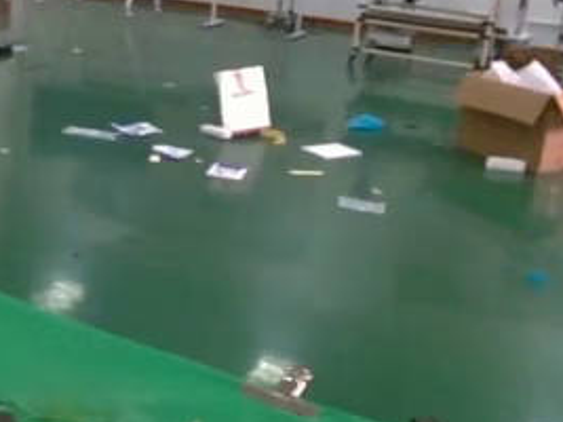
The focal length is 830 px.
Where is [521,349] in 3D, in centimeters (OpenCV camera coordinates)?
(70.8, 40.5, 264.8)

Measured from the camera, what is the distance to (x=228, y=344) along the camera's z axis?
2.395 m

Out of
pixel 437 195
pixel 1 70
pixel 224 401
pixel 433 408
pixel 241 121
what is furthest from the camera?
pixel 1 70

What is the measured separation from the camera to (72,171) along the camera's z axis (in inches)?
138.29

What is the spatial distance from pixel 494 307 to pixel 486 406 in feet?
2.084

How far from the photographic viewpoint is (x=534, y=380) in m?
2.485

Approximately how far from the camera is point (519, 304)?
2954 mm

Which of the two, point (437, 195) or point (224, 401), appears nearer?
point (224, 401)

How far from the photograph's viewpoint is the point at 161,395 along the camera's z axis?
0.776m

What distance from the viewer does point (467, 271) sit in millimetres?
3160

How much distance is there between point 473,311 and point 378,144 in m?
1.870

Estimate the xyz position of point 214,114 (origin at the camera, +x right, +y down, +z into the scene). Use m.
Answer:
(-0.388, -0.549, 4.698)

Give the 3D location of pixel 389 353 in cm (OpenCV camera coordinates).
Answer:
(30.0, 40.3, 250.2)

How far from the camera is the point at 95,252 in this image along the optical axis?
9.237 ft

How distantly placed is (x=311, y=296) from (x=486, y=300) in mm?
612

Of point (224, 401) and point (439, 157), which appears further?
point (439, 157)

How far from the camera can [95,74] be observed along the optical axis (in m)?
5.315

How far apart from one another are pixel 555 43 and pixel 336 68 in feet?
6.605

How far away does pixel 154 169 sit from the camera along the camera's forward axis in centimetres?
369.8

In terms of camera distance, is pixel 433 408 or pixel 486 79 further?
pixel 486 79

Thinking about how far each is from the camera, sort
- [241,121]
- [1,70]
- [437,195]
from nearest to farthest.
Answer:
[437,195], [241,121], [1,70]

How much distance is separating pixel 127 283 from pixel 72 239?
1.202 ft

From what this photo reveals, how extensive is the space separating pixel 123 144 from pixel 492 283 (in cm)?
183.9
